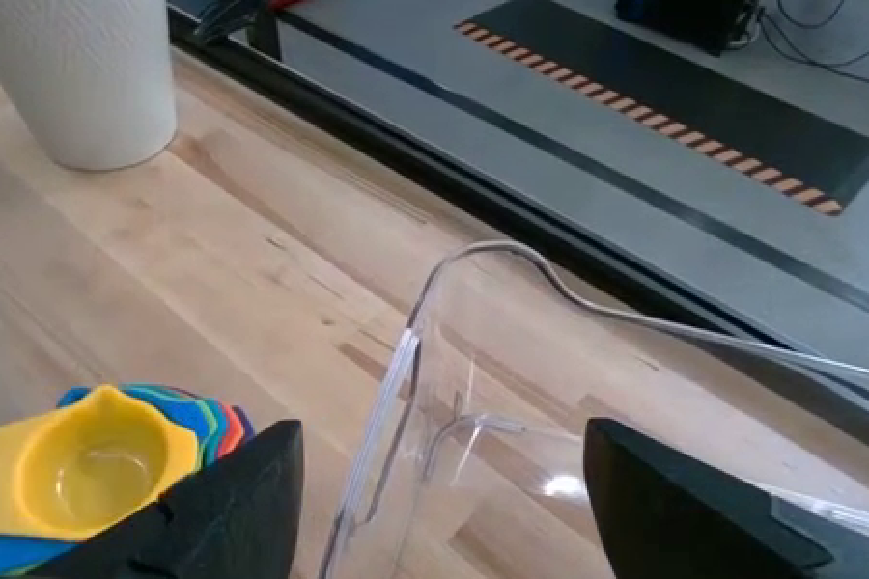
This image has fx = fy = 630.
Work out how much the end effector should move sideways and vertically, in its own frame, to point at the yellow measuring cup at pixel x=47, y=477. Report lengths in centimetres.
13.2 cm left, then 6.8 cm down
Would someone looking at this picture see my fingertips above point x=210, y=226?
no
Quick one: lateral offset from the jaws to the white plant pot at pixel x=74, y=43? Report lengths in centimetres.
19.3 cm left
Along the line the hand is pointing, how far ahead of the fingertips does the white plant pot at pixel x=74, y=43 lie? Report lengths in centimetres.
29.4 cm
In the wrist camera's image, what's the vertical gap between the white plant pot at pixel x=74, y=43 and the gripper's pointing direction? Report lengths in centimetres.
8.7 cm up
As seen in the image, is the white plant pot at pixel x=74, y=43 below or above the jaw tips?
above
